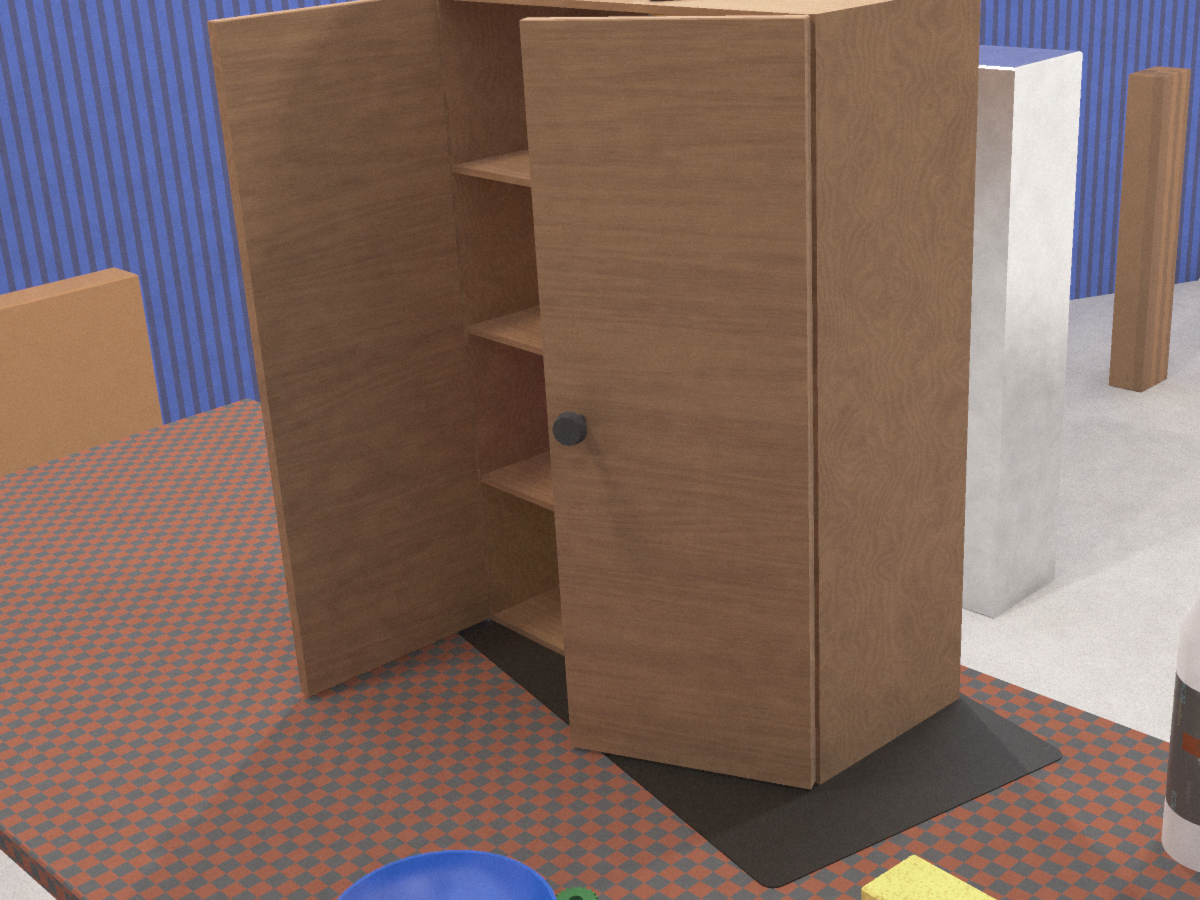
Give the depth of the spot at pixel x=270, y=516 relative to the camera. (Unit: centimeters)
Somewhere near 194 centimeters.
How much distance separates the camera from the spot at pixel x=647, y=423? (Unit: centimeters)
Somewhere near 126 centimeters.
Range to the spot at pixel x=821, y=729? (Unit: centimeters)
Looks like 132 centimeters.
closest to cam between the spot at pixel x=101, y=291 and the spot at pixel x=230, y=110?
the spot at pixel x=230, y=110
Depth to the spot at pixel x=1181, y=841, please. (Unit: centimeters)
Its depth is about 121 centimeters.
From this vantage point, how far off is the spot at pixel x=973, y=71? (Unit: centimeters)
Around 125 centimeters.
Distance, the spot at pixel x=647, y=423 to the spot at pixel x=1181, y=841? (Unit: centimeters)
51 centimeters
